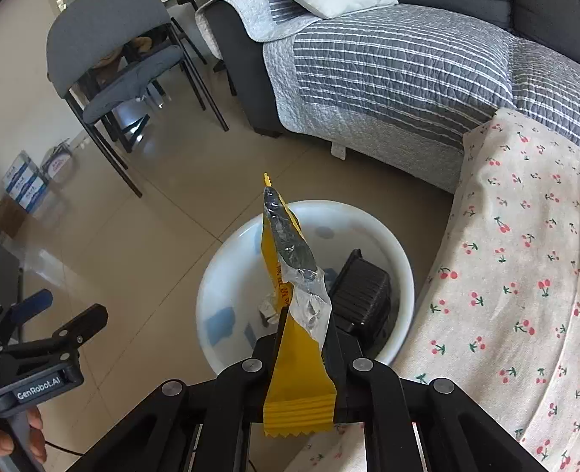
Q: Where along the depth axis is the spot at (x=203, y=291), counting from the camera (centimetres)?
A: 22.9 cm
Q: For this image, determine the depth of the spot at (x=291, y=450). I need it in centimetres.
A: 36.4 cm
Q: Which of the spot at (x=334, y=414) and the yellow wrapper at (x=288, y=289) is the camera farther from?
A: the yellow wrapper at (x=288, y=289)
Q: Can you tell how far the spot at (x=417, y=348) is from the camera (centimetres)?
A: 14.7 cm
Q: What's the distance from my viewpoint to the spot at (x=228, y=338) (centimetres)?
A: 23.4 cm
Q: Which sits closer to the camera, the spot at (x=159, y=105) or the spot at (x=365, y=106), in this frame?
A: the spot at (x=365, y=106)
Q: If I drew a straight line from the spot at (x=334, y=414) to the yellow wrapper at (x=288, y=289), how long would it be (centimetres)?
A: 5.6 cm
